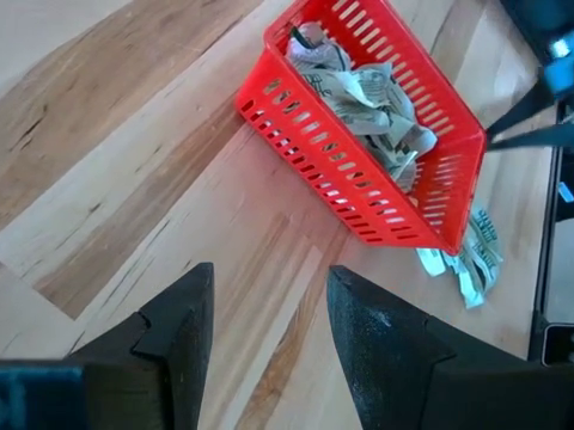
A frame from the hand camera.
How much up-down offset separates the small red plastic basket at 279,105 from the TCP's approach line in the tool frame?
A) 4cm up B) 4cm down
Answer: A) 4cm up
